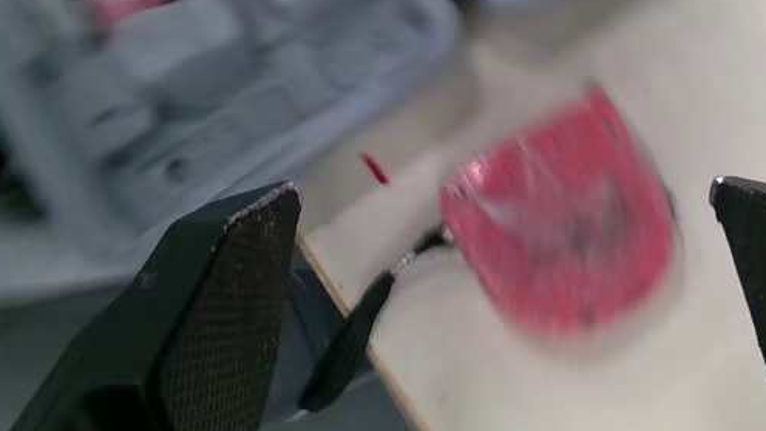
To fit around the tape measure, the fingers should spread 5.7 centimetres.
